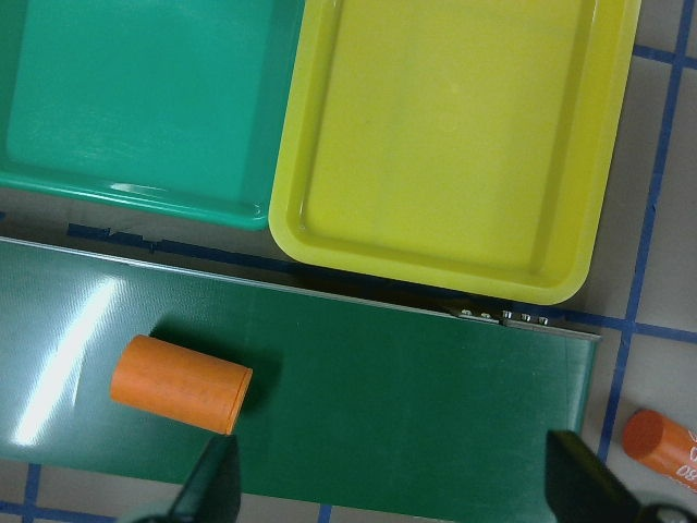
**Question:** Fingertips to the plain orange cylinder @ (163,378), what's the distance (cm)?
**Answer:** 21.7 centimetres

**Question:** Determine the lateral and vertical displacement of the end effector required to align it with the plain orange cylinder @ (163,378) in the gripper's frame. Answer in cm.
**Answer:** 13.4 centimetres left and 3.7 centimetres down

